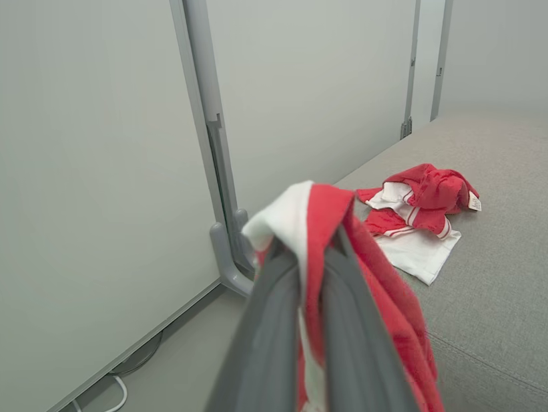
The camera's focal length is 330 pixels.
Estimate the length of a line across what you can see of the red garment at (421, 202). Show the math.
Physical size ≈ 10.6 cm
Opposite edges: (421, 229), (423, 164)
Apparent size = √((423 - 421)² + (229 - 164)²) = 65 px
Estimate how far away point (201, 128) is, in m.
0.707
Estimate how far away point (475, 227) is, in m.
0.534
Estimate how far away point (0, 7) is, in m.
0.403
